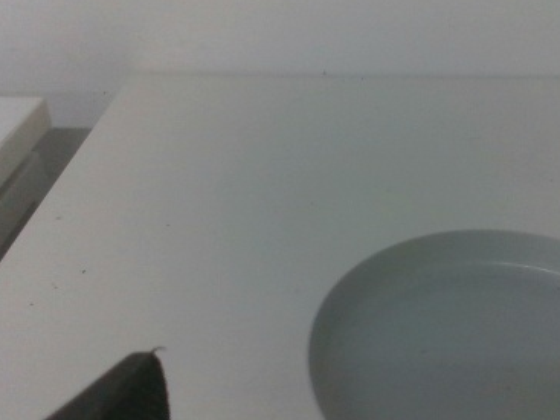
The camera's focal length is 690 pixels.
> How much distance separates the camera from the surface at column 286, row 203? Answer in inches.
17.2 inches
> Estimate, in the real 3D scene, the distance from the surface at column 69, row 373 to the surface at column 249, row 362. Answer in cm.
8.1 centimeters
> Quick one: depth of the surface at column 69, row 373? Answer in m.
0.329 meters
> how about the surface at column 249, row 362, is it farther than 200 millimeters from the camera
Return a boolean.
true
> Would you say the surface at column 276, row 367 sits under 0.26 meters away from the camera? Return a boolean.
false
